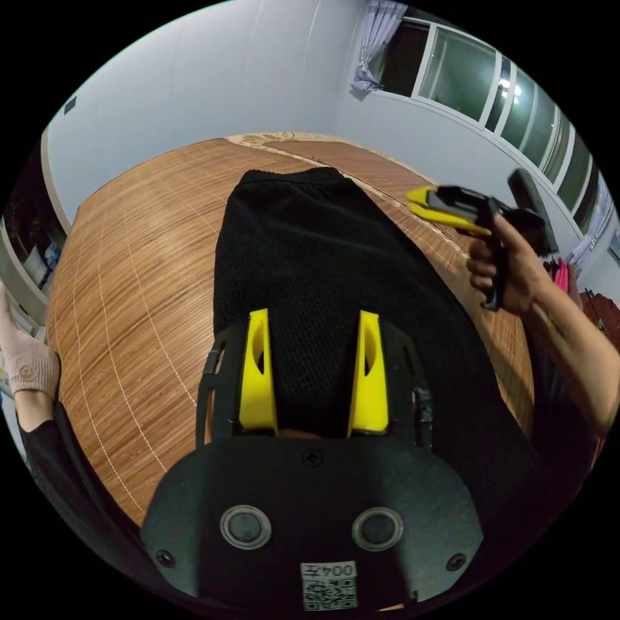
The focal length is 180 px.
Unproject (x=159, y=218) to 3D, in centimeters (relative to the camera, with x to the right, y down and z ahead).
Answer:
(-32.8, -21.0, 27.7)

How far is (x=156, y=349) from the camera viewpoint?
0.166 meters

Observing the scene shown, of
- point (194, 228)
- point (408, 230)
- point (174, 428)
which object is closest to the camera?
point (174, 428)

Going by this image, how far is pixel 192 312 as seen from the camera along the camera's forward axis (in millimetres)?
196

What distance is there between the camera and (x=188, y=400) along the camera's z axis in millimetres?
150

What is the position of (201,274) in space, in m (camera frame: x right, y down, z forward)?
(-0.153, -0.059, 0.224)

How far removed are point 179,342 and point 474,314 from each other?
0.488 meters

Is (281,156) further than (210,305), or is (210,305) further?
(281,156)

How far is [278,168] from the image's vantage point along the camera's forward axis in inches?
17.94

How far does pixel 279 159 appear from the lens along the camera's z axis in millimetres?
516

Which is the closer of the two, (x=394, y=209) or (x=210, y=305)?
(x=210, y=305)

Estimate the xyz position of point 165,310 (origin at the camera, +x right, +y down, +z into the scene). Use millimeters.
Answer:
(-189, -7, 190)

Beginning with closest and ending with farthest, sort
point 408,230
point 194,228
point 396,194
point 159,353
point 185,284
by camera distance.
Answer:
point 159,353 → point 185,284 → point 194,228 → point 408,230 → point 396,194

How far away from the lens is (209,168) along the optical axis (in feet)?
1.416

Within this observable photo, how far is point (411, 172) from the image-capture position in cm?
83.6

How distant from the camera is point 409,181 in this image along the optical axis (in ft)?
2.187

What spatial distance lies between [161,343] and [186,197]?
37.4 cm

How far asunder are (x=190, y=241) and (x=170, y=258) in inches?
1.80

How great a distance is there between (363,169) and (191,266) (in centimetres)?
76.1

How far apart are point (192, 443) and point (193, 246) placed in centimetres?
27.7

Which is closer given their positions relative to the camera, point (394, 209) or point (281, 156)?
point (394, 209)

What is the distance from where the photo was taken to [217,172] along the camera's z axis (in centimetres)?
41.5

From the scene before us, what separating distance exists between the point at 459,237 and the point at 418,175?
754mm
